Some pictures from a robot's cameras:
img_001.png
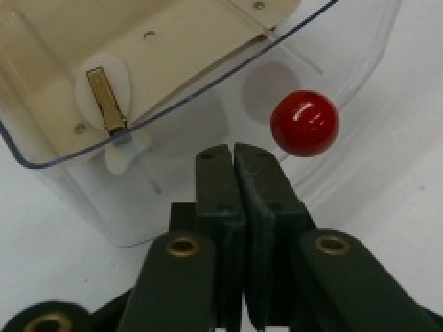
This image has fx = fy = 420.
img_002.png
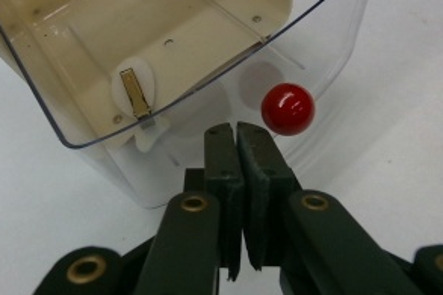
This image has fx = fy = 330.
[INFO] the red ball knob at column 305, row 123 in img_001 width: 15 mm
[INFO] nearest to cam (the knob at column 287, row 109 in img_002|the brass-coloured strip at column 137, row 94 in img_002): The knob
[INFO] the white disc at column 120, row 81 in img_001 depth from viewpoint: 177 mm
